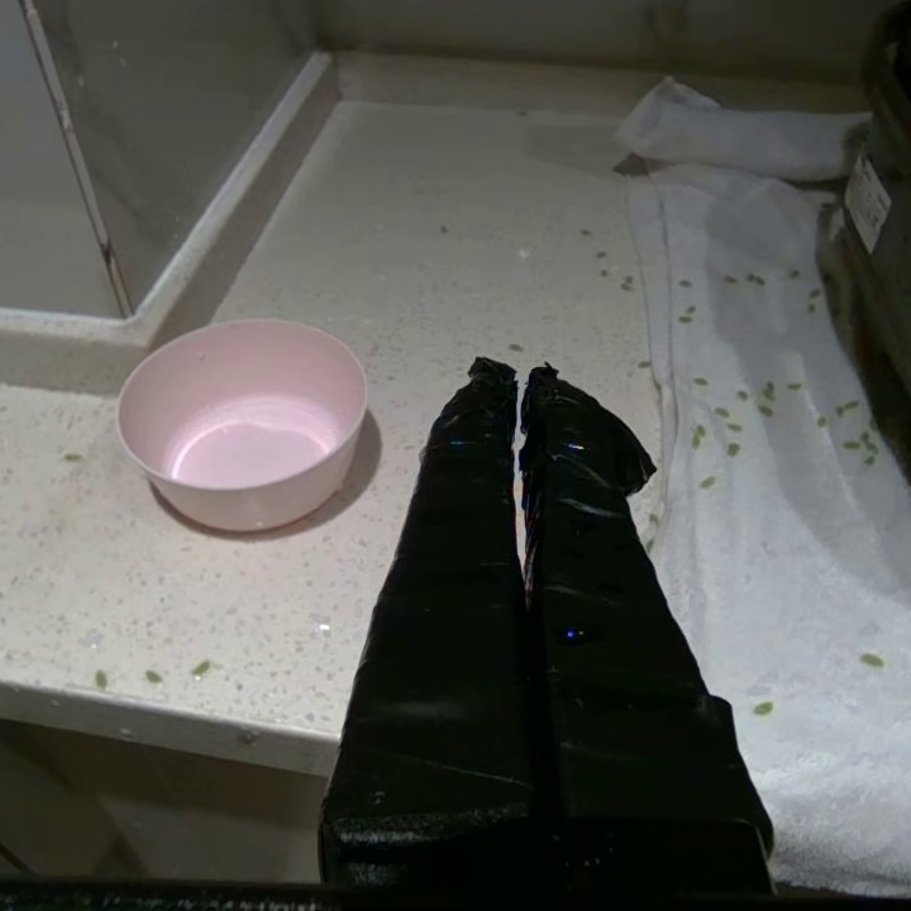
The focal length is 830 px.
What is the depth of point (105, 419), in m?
0.441
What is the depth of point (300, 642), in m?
0.356
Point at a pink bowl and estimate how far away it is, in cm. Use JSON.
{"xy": [246, 396], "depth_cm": 44.5}
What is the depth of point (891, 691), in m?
0.338
